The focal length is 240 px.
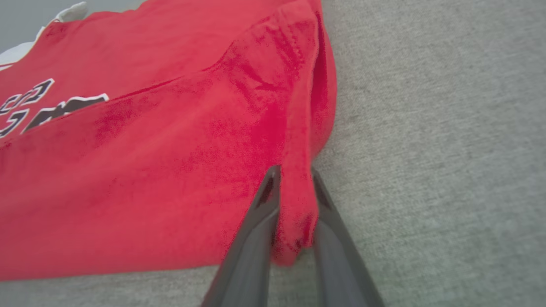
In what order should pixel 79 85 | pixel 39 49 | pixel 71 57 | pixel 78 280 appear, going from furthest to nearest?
pixel 39 49, pixel 71 57, pixel 79 85, pixel 78 280

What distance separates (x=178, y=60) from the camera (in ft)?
0.492

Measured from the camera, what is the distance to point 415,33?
0.121m

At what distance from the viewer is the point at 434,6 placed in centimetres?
12.7

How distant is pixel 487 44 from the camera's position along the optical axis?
0.107 metres

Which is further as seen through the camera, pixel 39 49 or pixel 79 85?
pixel 39 49

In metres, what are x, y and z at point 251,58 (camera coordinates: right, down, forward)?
(-0.010, -0.046, 0.117)

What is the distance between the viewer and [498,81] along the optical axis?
0.097 metres

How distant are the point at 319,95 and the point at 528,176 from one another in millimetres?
82

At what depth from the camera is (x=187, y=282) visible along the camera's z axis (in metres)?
0.094

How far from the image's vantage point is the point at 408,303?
0.240 feet

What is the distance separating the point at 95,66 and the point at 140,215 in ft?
0.457

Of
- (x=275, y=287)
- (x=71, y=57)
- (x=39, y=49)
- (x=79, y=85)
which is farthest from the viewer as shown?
(x=39, y=49)

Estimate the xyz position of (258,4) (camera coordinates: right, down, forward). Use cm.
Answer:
(-1.0, -10.6, 17.2)

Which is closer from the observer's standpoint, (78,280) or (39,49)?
(78,280)

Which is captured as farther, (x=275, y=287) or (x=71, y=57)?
(x=71, y=57)

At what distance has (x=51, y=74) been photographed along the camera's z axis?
20.4cm

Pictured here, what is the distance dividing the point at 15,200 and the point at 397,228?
187 mm

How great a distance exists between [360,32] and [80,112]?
0.162 meters

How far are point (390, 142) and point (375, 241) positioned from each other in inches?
1.57

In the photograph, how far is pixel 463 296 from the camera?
0.229ft

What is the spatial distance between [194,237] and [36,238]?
8.9cm

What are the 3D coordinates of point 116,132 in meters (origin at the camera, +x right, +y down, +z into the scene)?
(-0.085, -0.011, 0.135)
